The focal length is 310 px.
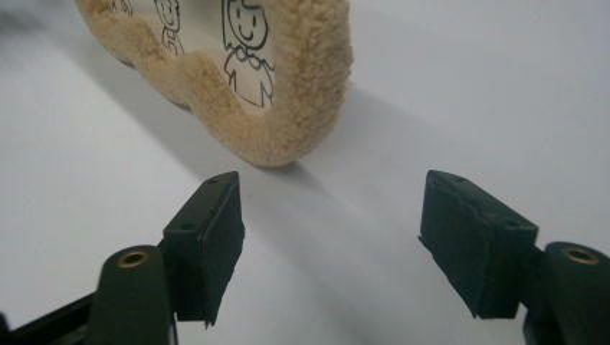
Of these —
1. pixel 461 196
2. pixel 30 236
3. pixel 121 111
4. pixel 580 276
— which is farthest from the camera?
pixel 121 111

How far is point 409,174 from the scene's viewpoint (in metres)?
0.190

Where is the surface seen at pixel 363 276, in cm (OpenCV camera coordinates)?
(2.9, 5.2, 15.6)

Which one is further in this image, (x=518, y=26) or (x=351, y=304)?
(x=518, y=26)

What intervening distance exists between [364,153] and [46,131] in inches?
9.22

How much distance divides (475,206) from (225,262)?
0.065m

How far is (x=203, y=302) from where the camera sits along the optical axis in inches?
2.78

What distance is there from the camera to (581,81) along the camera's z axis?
23.1cm

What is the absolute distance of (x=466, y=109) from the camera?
0.724 feet

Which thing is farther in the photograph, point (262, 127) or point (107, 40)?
point (107, 40)

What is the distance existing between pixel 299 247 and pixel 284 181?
44mm

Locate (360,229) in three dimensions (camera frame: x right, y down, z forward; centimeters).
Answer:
(3.0, 3.1, 17.1)

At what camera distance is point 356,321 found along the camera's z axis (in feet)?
0.471

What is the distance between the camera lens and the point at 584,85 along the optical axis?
0.228m

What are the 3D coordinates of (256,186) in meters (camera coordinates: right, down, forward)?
(-0.029, 0.009, 0.192)

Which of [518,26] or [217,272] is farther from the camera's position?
[518,26]

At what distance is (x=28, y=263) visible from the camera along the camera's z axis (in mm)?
170

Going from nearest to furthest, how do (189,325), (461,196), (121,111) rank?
(461,196) < (189,325) < (121,111)

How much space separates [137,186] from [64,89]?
0.463 feet

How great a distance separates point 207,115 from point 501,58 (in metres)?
0.236

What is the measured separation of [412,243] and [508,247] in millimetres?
100

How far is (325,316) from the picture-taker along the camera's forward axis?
14.5 centimetres

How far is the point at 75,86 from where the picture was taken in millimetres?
263
